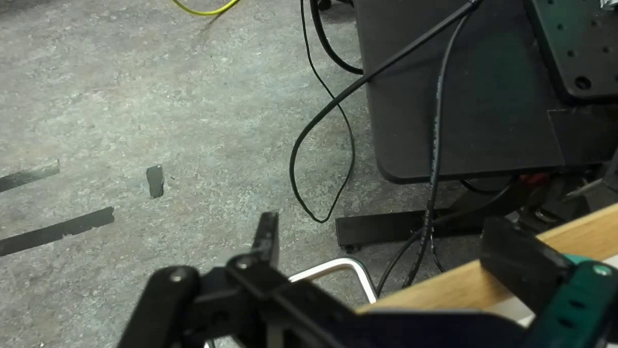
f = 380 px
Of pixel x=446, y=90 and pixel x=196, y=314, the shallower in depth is pixel x=196, y=314.
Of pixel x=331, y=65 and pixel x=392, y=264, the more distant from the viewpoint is pixel x=331, y=65.
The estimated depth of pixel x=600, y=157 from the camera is 259 millimetres.
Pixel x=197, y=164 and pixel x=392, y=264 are 623 millimetres apart.
